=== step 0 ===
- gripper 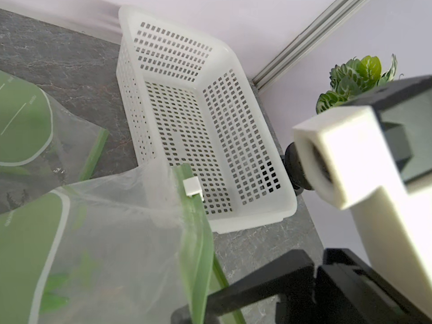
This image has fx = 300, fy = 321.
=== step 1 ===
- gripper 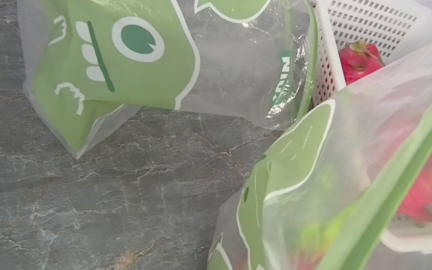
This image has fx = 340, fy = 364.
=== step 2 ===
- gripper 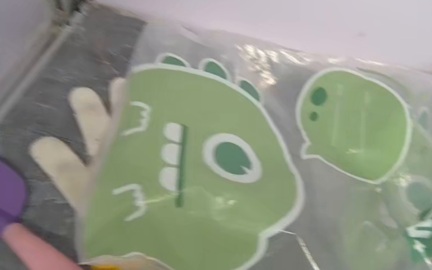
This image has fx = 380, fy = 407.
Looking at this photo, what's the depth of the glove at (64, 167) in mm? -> 363 mm.
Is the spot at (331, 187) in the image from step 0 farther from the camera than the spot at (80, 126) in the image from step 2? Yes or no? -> No.
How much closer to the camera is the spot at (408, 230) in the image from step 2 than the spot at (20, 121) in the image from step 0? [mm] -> 40 mm.
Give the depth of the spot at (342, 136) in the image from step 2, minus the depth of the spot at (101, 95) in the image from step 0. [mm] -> -157 mm.
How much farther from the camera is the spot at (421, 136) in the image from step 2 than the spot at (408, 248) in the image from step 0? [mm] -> 198 mm.
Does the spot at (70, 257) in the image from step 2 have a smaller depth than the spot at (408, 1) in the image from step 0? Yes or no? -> Yes.
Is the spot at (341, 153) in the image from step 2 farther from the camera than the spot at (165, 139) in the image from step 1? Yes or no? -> No.
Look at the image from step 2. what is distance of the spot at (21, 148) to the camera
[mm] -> 381 mm.
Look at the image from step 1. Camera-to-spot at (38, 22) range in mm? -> 319 mm.
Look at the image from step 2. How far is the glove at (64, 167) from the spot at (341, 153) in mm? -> 253 mm.
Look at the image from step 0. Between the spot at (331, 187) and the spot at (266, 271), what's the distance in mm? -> 63 mm.
